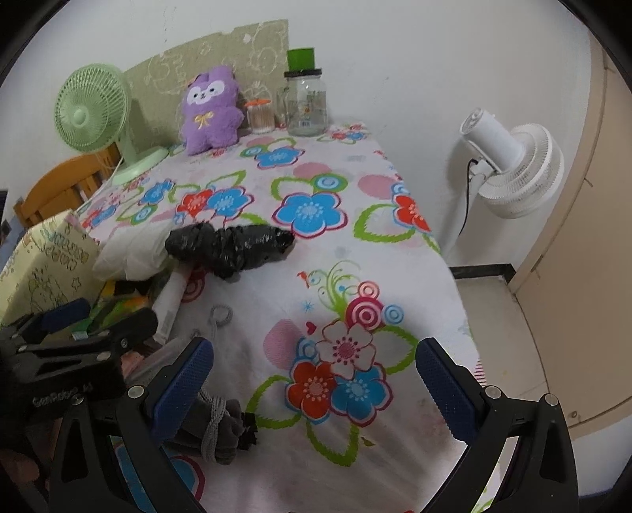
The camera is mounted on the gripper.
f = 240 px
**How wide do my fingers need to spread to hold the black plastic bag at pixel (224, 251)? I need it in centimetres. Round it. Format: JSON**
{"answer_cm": 4}

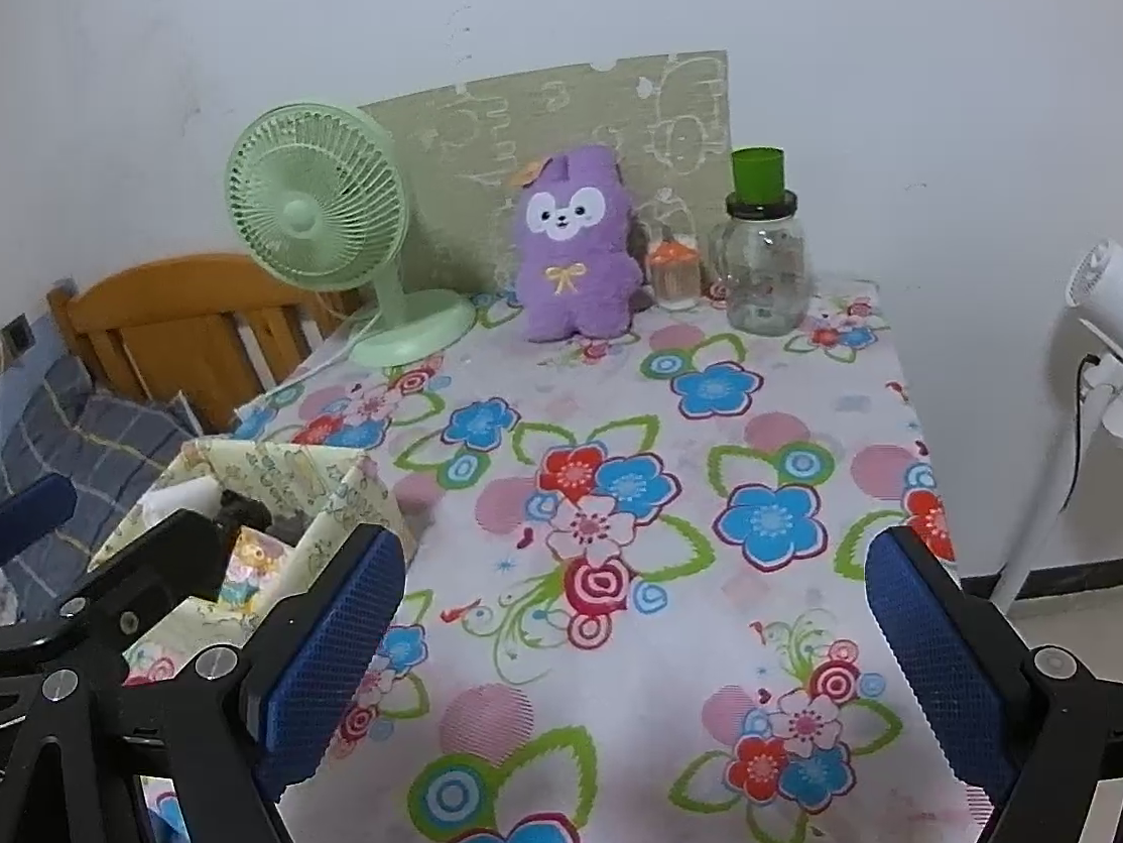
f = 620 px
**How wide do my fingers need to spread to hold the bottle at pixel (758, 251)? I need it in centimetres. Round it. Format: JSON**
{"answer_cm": 10}

